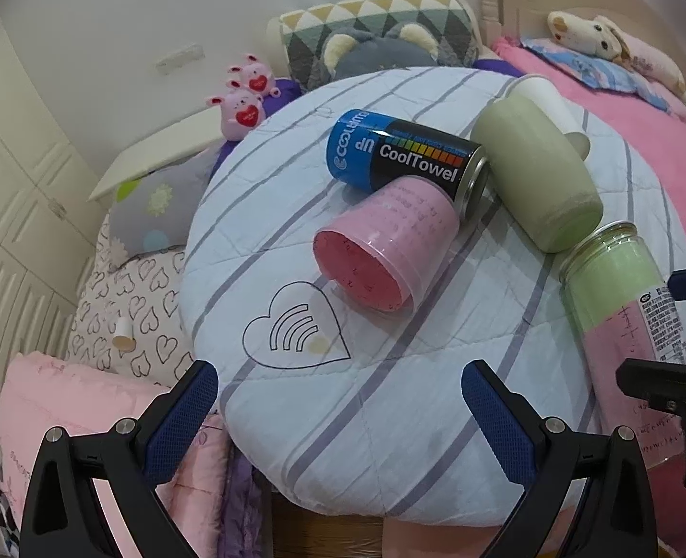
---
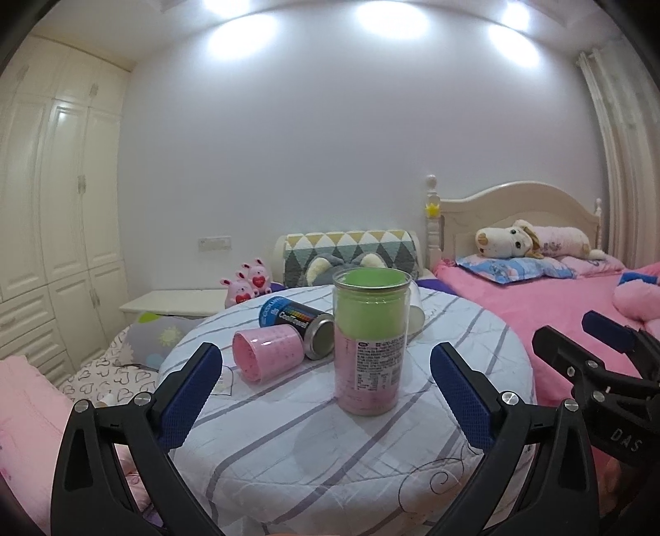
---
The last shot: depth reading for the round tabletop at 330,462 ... 6.2 inches
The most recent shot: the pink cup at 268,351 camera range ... 10.3 inches
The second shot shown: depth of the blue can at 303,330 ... 12.0 inches
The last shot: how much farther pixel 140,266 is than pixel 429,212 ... 12.8 inches
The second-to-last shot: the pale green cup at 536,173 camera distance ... 5.9 inches
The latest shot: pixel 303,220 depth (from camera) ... 54.9 inches
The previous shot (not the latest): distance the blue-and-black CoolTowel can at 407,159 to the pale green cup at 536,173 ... 3.4 inches
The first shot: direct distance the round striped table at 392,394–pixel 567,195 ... 6.2 inches
